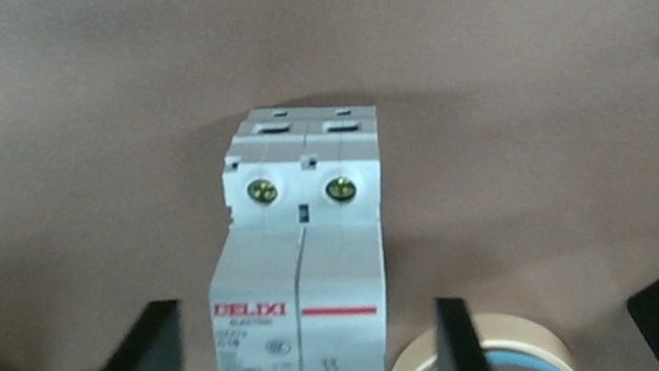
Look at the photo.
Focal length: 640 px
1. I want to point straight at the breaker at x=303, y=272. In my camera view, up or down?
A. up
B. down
A
